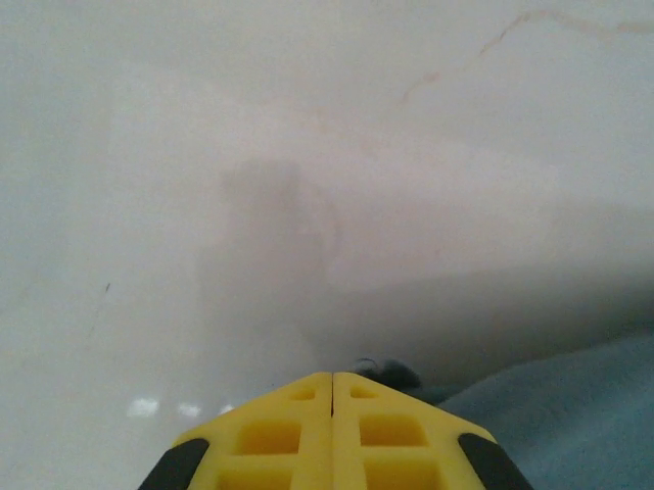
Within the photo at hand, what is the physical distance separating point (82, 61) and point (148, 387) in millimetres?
124

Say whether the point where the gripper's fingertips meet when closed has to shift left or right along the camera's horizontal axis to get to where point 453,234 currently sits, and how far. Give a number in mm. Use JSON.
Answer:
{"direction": "right", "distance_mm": 52}

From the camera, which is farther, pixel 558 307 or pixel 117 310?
pixel 558 307

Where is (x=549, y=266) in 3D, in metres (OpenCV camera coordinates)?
(0.100, 0.010, 0.180)

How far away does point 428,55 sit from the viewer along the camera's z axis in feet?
0.52

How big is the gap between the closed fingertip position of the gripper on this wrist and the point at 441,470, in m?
0.04

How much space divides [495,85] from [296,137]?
0.09 metres

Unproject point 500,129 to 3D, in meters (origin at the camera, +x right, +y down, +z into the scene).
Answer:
(0.072, -0.048, 0.168)

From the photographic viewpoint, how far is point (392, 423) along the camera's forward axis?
72 mm

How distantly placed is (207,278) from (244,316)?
21 mm

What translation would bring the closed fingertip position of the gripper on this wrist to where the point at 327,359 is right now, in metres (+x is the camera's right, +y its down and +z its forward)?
(-0.002, 0.014, 0.076)

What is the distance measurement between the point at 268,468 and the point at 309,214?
11.0cm

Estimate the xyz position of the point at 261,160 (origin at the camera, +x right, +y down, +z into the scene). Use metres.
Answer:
(-0.025, -0.032, 0.154)

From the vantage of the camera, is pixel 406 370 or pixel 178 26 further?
pixel 406 370

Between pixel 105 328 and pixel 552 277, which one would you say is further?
pixel 552 277

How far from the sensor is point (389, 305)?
17.1cm

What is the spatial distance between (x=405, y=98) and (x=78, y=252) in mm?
138

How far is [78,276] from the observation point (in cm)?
14.9

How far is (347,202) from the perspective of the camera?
16.2 centimetres

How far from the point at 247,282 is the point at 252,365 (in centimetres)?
3.5

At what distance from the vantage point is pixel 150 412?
0.16 meters

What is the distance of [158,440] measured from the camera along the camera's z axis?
16.3 centimetres

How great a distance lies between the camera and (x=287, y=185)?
0.16 metres

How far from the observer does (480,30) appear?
16.1 centimetres

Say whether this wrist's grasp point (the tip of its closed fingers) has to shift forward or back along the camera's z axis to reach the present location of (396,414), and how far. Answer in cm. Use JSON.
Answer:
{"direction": "back", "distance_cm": 2.2}
